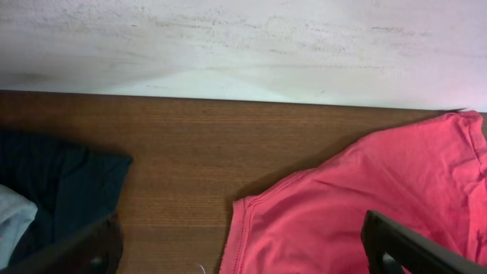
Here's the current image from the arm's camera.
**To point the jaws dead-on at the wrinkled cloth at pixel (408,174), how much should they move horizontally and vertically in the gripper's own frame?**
Right 211mm and down 109mm

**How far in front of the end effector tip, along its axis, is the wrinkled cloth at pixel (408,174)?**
Approx. 191mm

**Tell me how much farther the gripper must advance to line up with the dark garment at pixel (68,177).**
Approx. 109mm

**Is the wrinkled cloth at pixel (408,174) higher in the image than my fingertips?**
Yes

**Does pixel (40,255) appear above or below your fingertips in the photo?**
Below

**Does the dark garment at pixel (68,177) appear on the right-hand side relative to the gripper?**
No

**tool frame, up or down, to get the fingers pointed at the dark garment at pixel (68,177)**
Down

